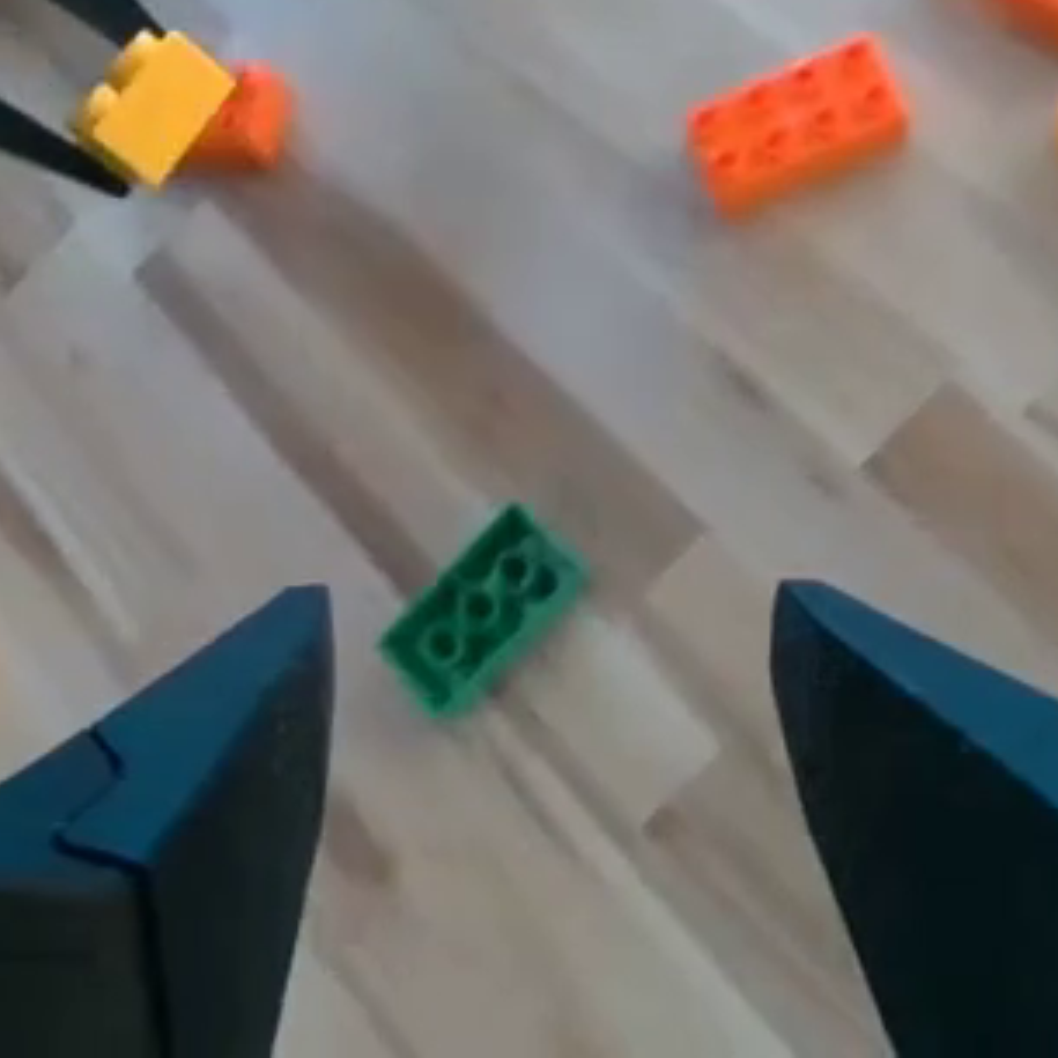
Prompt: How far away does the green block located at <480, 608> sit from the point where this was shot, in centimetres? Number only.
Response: 35.1

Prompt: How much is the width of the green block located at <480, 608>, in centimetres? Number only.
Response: 3.5

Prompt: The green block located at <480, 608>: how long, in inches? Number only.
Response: 2.5

